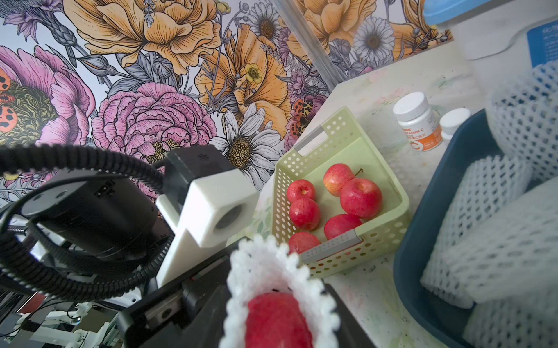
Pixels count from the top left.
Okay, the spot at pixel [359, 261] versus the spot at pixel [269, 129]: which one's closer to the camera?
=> the spot at pixel [359, 261]
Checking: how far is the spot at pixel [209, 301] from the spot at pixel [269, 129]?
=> 0.66 m
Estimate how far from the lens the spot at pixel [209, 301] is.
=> 0.08 m
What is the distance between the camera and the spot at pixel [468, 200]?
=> 0.20 m
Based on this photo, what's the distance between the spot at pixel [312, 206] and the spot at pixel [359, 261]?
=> 0.12 m
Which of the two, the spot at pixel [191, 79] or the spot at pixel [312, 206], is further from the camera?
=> the spot at pixel [191, 79]
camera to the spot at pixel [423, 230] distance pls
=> 0.20 m
